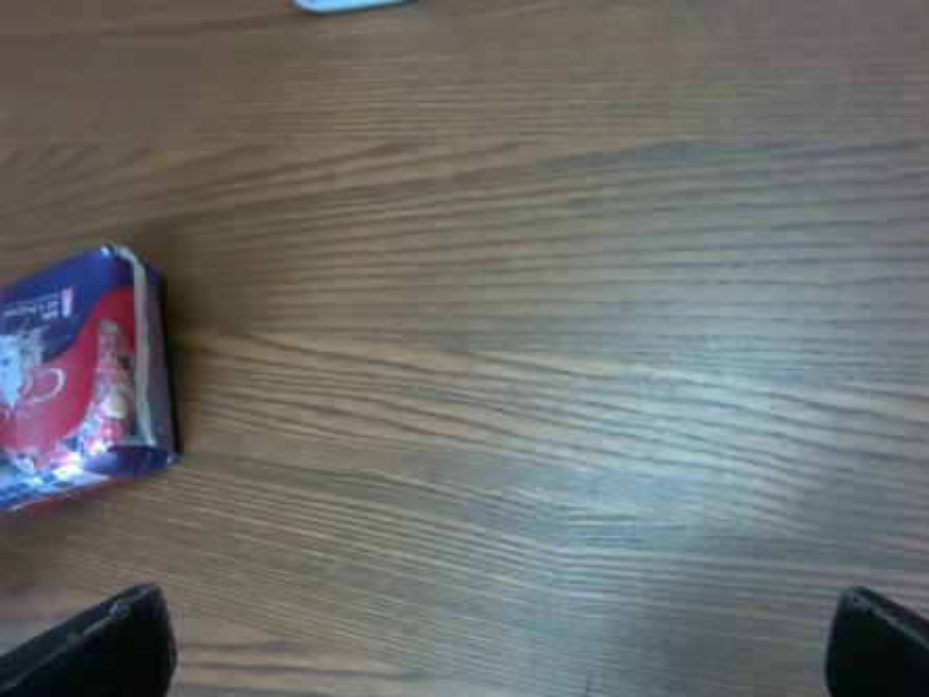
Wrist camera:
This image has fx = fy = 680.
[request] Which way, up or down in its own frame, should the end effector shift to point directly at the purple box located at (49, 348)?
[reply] down
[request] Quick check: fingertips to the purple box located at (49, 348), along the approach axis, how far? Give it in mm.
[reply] 259 mm
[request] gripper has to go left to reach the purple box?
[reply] yes
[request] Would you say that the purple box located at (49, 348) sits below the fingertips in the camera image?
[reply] no
